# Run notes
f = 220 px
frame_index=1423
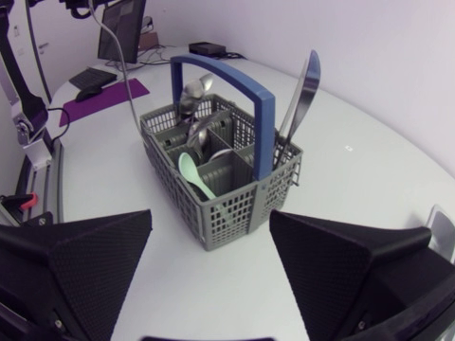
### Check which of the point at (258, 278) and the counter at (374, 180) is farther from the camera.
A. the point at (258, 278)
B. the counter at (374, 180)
B

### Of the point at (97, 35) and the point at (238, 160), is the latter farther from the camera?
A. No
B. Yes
A

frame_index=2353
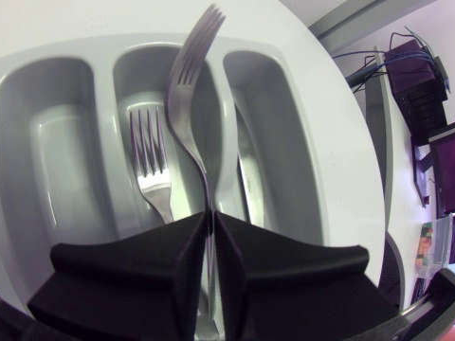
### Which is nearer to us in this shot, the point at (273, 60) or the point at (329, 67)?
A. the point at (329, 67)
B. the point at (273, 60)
B

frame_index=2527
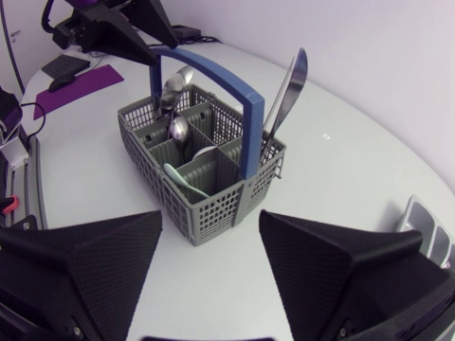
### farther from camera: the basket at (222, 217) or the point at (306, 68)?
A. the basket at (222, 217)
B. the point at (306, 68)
A

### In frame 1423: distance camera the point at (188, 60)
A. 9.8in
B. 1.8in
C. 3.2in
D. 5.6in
A

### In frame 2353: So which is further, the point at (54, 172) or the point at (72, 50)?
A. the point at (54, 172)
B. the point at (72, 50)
A

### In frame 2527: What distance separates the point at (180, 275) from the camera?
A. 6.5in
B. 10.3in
B

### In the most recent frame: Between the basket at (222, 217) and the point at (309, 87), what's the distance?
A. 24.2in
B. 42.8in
A

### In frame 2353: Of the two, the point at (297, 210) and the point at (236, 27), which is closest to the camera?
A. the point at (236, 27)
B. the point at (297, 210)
B

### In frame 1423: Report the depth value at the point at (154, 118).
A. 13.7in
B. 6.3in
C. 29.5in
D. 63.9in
A

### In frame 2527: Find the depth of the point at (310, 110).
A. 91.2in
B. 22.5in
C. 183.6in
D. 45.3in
B

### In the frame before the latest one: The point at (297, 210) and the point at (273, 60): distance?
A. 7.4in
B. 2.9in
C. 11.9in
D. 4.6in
D

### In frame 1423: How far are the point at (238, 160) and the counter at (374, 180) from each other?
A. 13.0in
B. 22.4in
A

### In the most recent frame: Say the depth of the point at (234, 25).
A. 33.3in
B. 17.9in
A

